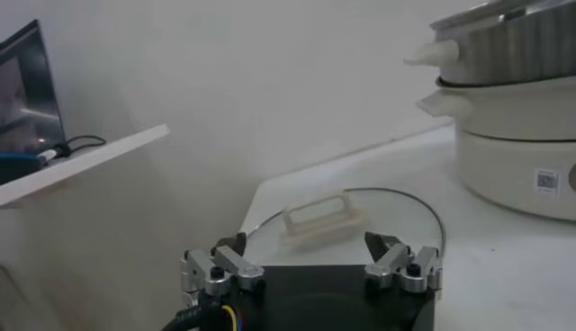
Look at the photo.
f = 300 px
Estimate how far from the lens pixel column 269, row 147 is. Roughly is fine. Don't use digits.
seventy-one centimetres
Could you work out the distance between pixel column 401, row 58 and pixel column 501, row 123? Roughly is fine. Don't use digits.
thirty-eight centimetres
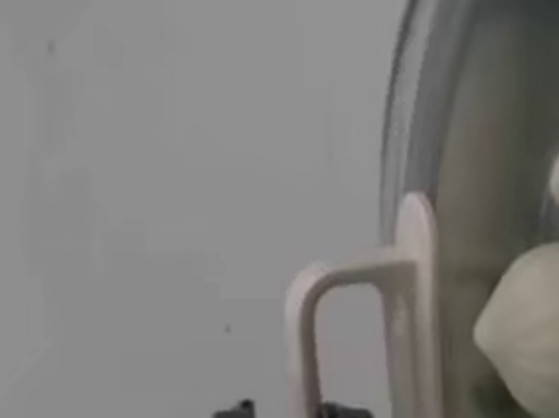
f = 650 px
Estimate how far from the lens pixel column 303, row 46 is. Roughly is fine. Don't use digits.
fifty-two centimetres
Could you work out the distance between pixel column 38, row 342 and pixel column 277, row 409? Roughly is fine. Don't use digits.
twenty centimetres
